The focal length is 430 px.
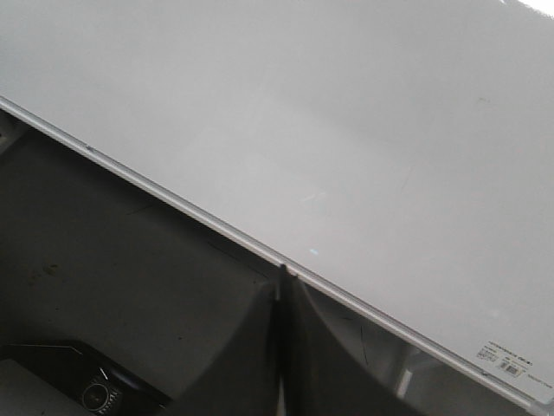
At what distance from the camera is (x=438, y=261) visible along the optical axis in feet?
1.379

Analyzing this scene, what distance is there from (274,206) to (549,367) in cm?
31.7

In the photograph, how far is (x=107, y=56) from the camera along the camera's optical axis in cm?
46.1

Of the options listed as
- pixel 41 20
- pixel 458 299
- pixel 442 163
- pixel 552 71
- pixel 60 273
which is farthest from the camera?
pixel 60 273

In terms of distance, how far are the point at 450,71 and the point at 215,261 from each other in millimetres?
948

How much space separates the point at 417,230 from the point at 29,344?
2.893 ft

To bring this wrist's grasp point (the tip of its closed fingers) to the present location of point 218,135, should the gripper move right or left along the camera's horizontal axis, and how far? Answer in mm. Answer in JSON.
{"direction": "left", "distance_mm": 62}

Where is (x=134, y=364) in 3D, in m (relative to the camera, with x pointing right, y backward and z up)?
(-0.343, -1.055, -0.408)

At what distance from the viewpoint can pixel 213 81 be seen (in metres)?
0.428

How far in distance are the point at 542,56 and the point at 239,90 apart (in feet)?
0.838

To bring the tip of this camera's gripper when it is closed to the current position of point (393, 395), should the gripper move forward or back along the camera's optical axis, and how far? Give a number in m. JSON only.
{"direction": "back", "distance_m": 0.051}

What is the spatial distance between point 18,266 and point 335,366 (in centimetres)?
126.8

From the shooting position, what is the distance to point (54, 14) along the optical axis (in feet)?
1.522

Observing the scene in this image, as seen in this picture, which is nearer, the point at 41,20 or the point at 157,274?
the point at 41,20

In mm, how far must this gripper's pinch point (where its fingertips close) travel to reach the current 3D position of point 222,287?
1084

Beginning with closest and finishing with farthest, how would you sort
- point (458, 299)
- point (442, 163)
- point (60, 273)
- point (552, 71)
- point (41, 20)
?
point (552, 71) → point (442, 163) → point (458, 299) → point (41, 20) → point (60, 273)

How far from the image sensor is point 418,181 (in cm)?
39.5

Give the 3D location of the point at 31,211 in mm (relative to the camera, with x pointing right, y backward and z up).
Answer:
(-681, -1207, -39)

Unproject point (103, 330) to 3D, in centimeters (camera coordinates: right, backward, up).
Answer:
(-43.1, -108.4, -33.4)

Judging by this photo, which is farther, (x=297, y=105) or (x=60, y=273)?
(x=60, y=273)

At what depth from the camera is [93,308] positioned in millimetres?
1107

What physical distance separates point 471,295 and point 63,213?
1120 millimetres

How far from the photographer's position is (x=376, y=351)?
1.132 metres

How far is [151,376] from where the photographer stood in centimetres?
104.8

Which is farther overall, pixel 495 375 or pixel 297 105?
pixel 495 375

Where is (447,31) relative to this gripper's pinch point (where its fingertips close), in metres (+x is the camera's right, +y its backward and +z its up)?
(0.133, -0.220, 0.162)

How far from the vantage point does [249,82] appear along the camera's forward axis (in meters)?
0.414
